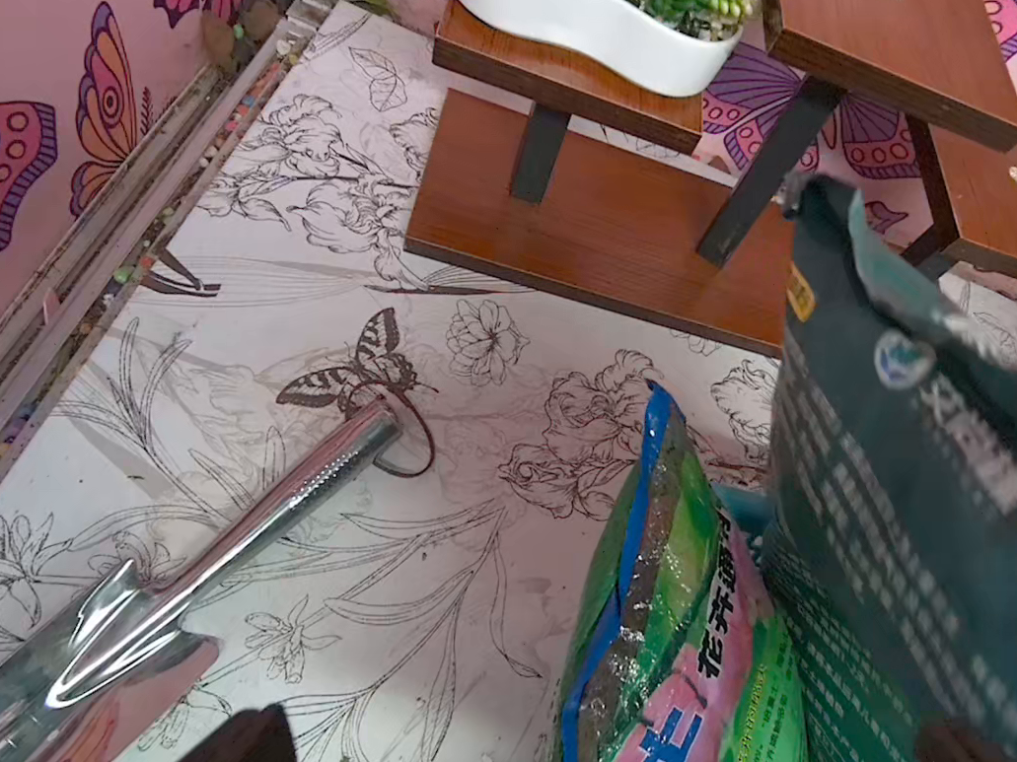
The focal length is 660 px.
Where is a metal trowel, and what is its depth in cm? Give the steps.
Pixel: (113, 660)
Edge pixels: (28, 640), (125, 747)
Size in the image = √((125 - 28)² + (747 - 640)²) = 144 px
True size ≈ 6.1 cm
Distance = focal length × true size / size in the image = 660 × 6.1 / 144 = 28.0 cm
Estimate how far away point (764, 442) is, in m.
0.481
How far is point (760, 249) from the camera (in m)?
0.552
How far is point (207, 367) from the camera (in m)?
0.374
